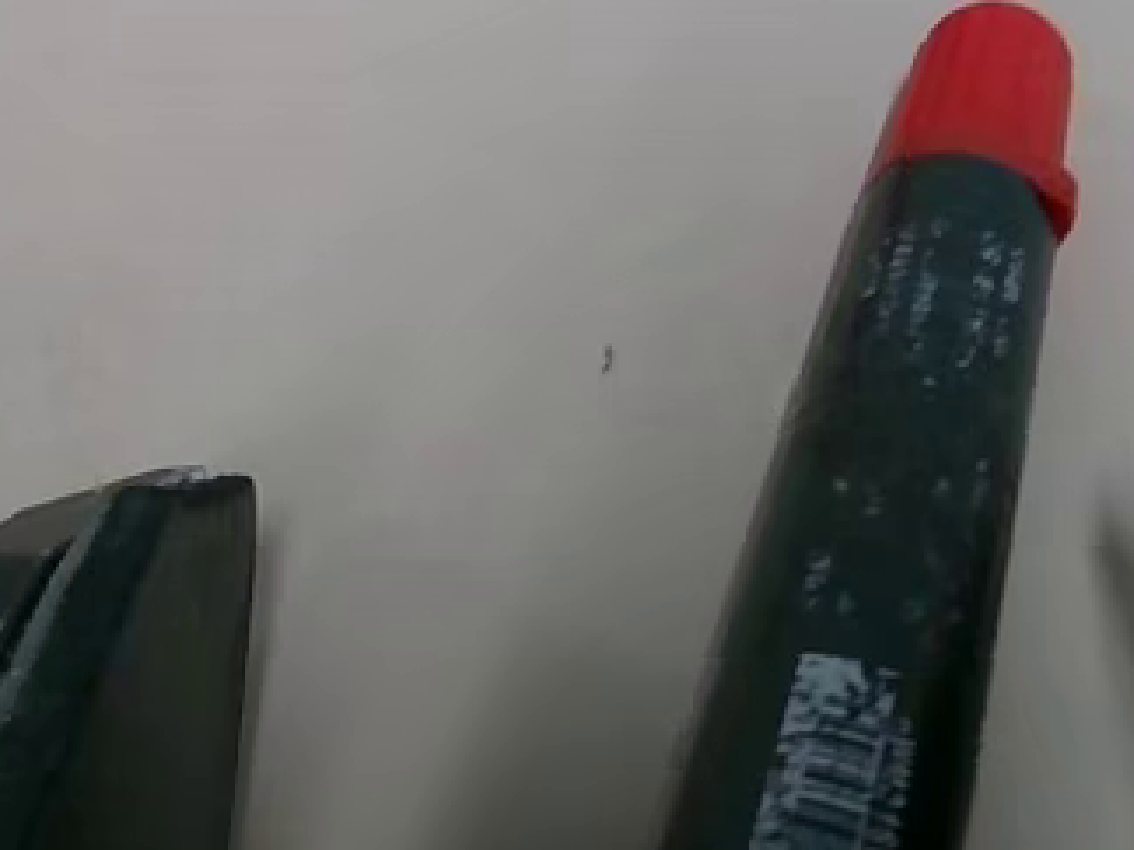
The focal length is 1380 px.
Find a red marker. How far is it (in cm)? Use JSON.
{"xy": [887, 585], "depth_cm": 8.5}
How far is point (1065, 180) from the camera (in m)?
0.125
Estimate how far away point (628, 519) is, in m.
0.118
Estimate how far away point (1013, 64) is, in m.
0.127
